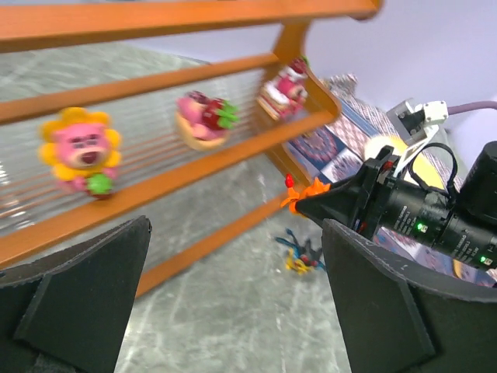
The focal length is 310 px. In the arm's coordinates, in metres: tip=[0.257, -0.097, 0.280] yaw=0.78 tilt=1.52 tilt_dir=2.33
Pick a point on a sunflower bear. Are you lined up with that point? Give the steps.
Sunflower bear: pixel (80, 147)
Where the gripper would land if lowered vertically: (162, 332)
Gap right in the image ≈ -0.100 m
Gap up in the image ≈ 0.078 m
Image right, in the arm's axes = (cos(yaw), sin(yaw)) = (cos(0.78), sin(0.78)) = (0.711, 0.703)
Image up, in the arm's axes = (-sin(yaw), cos(yaw)) = (-0.703, 0.711)
Move = gap right · image right + gap up · image up = -0.100 · (0.711, 0.703) + 0.078 · (-0.703, 0.711) = (-0.126, -0.015) m
Goal = tip + move = (0.257, -0.097) + (-0.126, -0.015) = (0.131, -0.112) m
Length of the move = √((-0.126)² + (-0.015)²) = 0.127 m
Lined up (within 0.02 m)? 0.127 ≥ 0.02, so no
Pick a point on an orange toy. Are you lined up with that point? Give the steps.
Orange toy: pixel (318, 186)
Where the gripper would land if lowered vertically: (162, 332)
Gap right in the image ≈ 0.149 m
Gap up in the image ≈ 0.158 m
Image right, in the arm's axes = (cos(yaw), sin(yaw)) = (cos(0.78), sin(0.78)) = (0.711, 0.703)
Image up, in the arm's axes = (-sin(yaw), cos(yaw)) = (-0.703, 0.711)
Move = gap right · image right + gap up · image up = 0.149 · (0.711, 0.703) + 0.158 · (-0.703, 0.711) = (-0.005, 0.217) m
Goal = tip + move = (0.257, -0.097) + (-0.005, 0.217) = (0.252, 0.120) m
Length of the move = √((-0.005)² + 0.217²) = 0.217 m
Lined up (within 0.02 m)? 0.217 ≥ 0.02, so no
